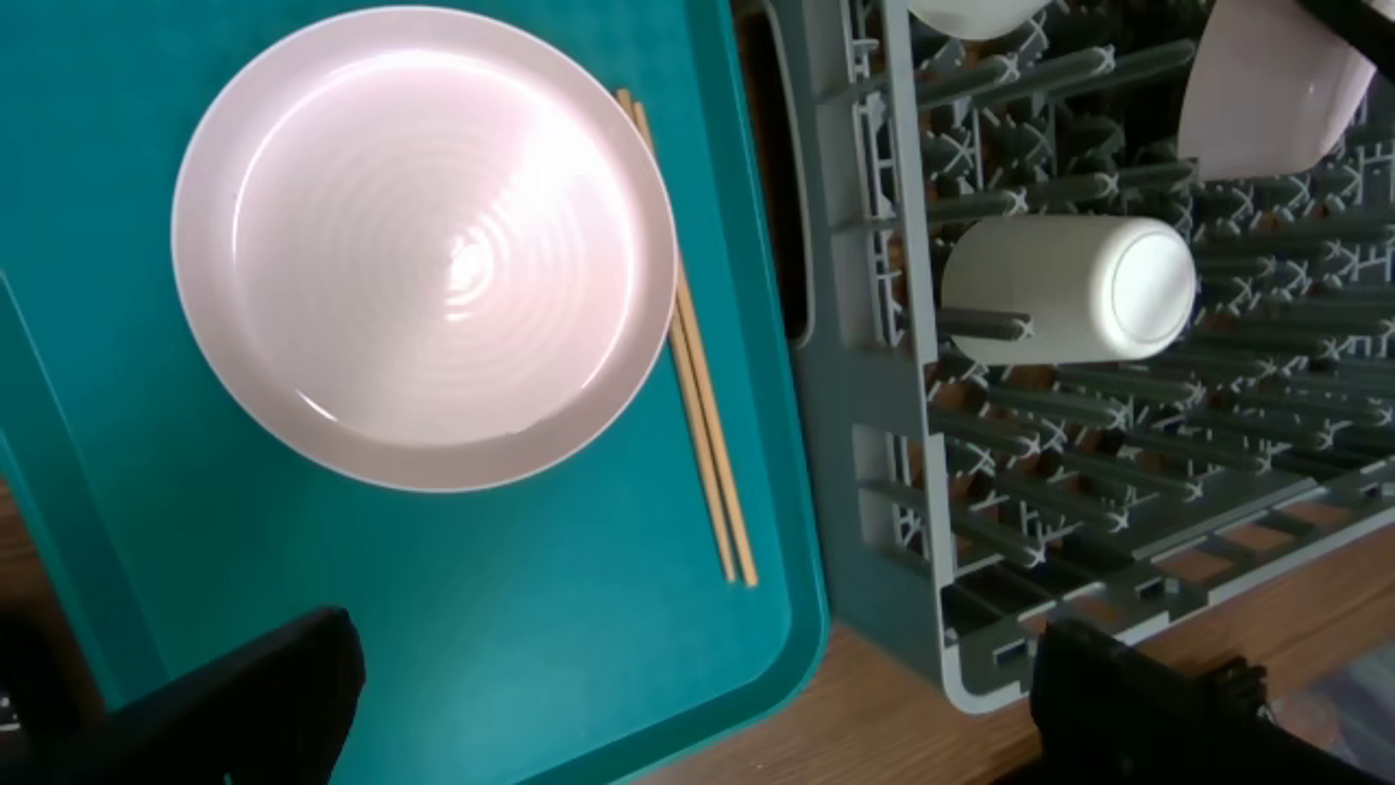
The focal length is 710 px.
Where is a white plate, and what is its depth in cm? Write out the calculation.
Pixel: (423, 230)
Endpoints: (173, 249), (674, 249)
Size in pixels = 674 - 173 = 501 px
Actual size ≈ 18.6 cm
Distance = focal length * actual size / size in pixels = 710 * 18.6 / 501 = 26.4 cm
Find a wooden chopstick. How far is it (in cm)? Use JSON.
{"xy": [694, 378], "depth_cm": 34.0}
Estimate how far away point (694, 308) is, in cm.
33.6
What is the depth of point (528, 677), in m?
0.334
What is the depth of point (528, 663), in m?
0.333
